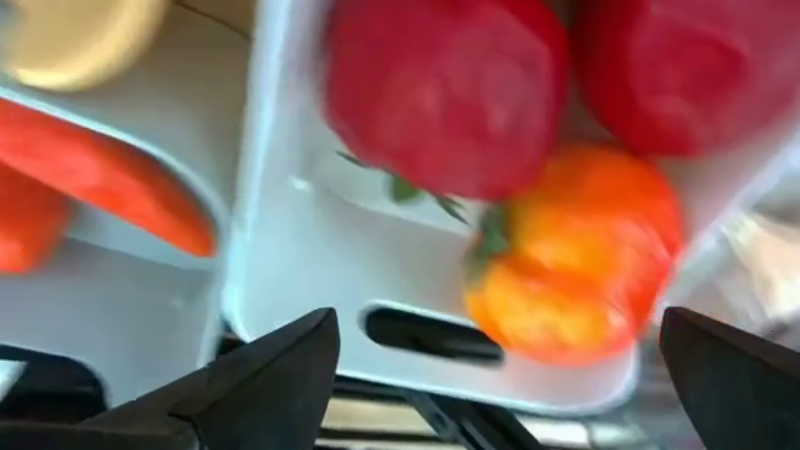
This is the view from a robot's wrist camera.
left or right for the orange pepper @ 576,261 right
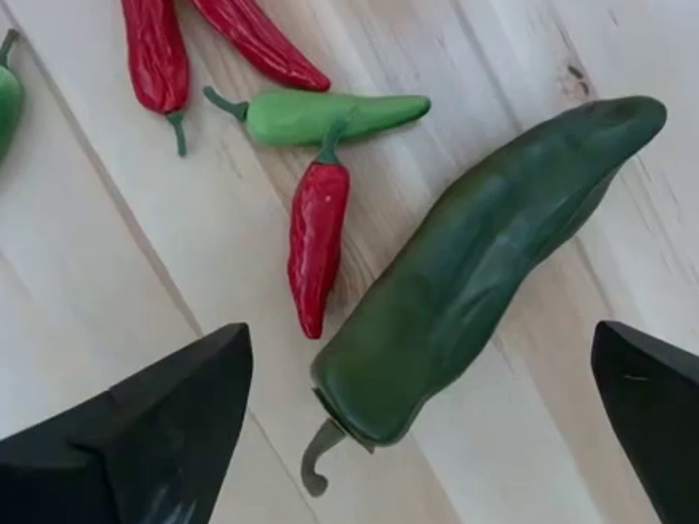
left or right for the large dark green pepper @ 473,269 right
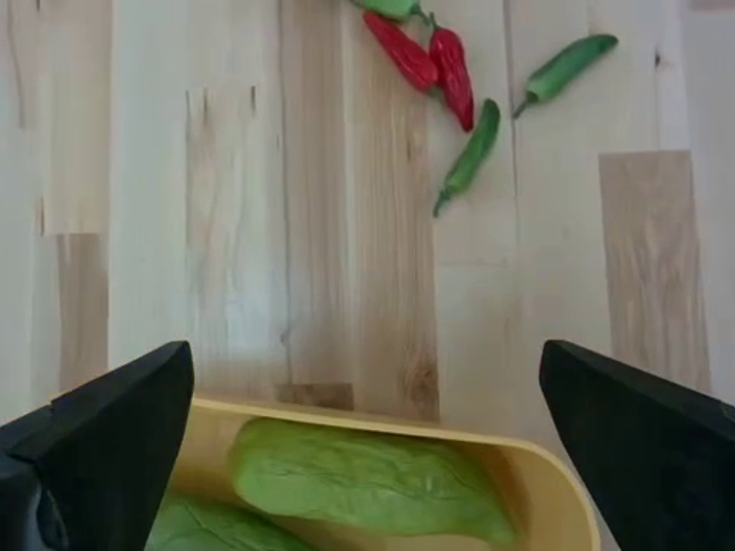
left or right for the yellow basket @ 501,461 right
